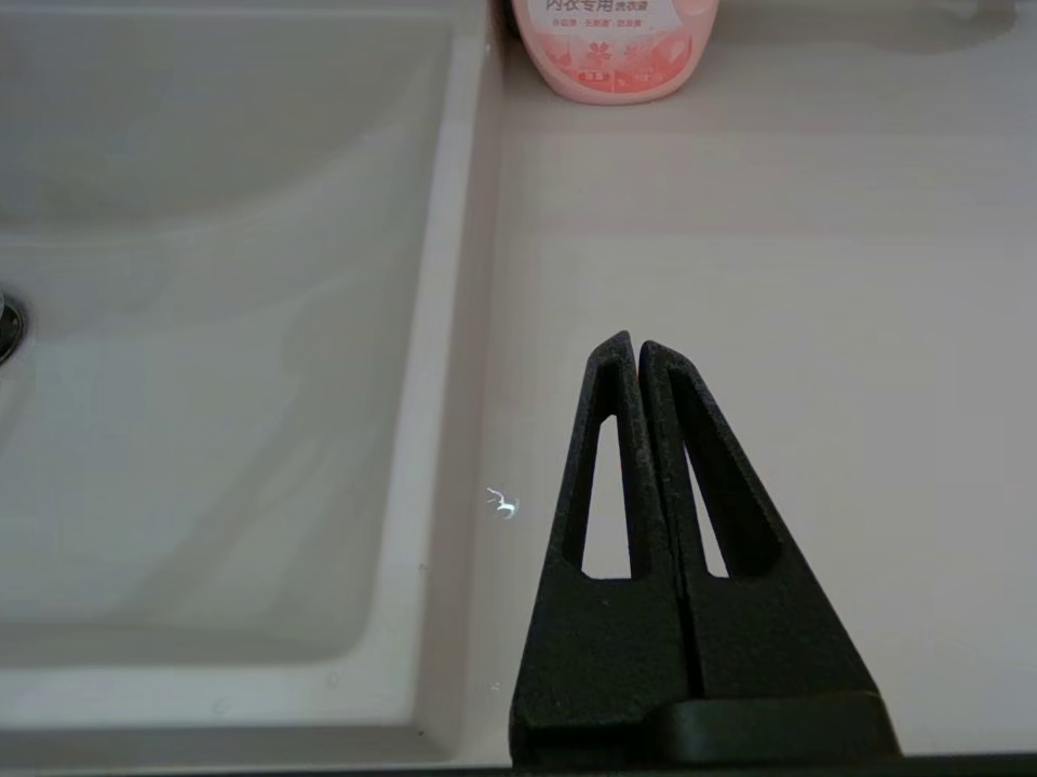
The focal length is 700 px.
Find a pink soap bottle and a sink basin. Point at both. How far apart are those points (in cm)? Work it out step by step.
Pink soap bottle: at (615, 50), depth ≈ 36.5 cm
Sink basin: at (202, 165), depth ≈ 39.2 cm
Gap across the image ≈ 24.0 cm
Depth gap = 39.2 - 36.5 = 2.7 cm
Distance = sqrt(gap across the image^2 + depth gap^2) = sqrt(24.0^2 + 2.7^2) = 24.2 cm
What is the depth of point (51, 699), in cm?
17.6
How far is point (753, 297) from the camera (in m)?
0.33
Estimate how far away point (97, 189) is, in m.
0.40
